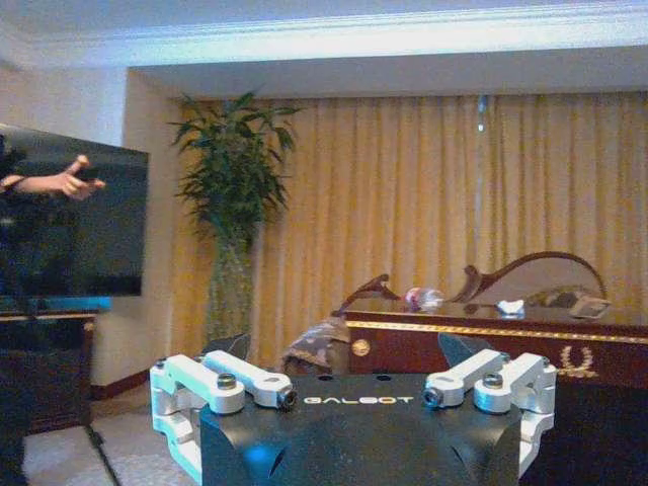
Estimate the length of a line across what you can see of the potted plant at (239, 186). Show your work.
Actual size ~ 148.2 cm
Opposite edges: (234, 100), (249, 326)
Apparent size = sqrt((249 - 234)**2 + (326 - 100)**2) = 226 px
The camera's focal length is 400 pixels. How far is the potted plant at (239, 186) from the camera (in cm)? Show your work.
Depth = focal length * actual size / apparent size = 400 * 148.2 / 226 = 262.3 cm
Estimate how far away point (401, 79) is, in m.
2.829
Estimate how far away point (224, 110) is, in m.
3.261
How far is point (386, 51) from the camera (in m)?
2.456
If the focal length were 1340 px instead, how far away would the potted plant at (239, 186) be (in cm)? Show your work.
Depth = focal length * actual size / apparent size = 1340 * 148.2 / 226 = 878.7 cm
